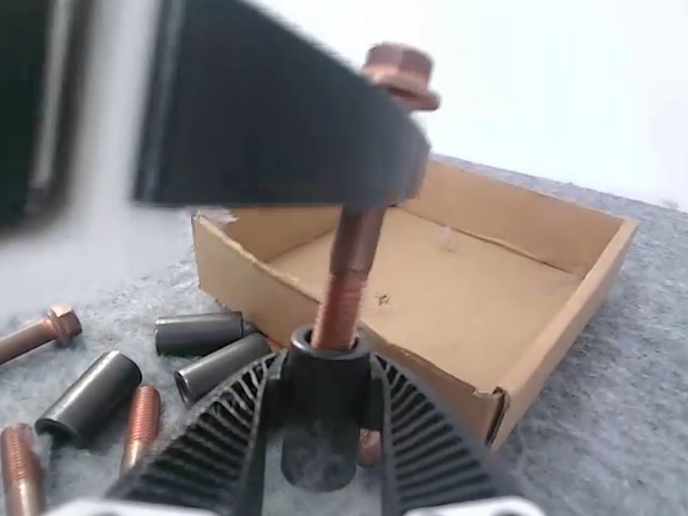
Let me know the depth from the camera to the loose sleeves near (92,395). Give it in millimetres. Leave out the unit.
179
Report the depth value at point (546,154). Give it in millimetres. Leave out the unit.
427
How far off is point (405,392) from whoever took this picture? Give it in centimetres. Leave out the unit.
11.0
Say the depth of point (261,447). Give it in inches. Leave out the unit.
4.0
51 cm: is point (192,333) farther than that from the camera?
No.
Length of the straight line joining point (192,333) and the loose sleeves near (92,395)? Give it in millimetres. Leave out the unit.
44
